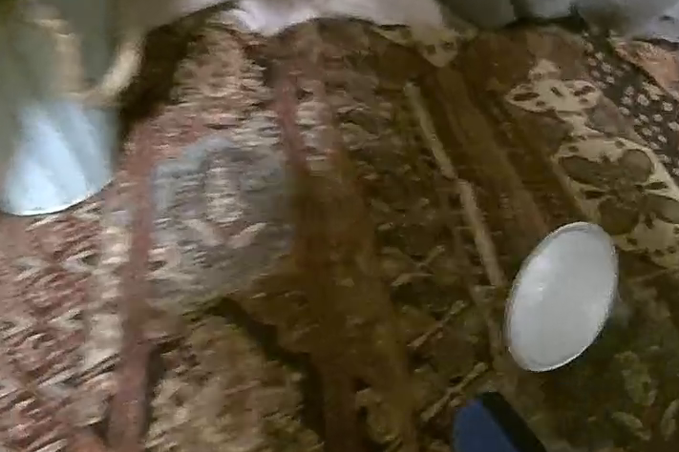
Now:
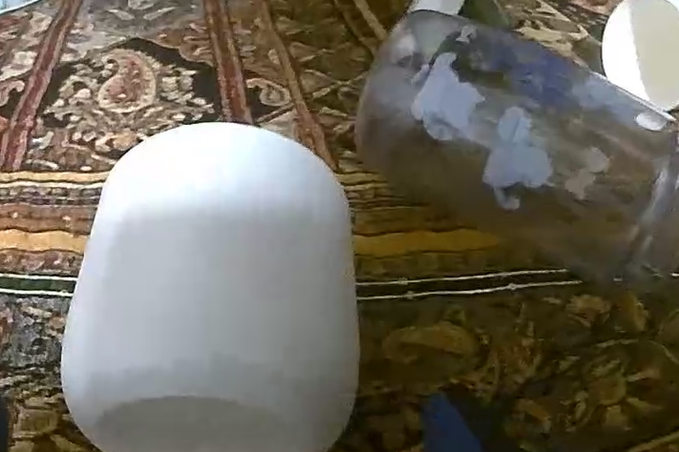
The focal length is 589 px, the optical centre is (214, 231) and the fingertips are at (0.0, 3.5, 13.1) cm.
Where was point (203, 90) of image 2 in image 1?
[311, 412]
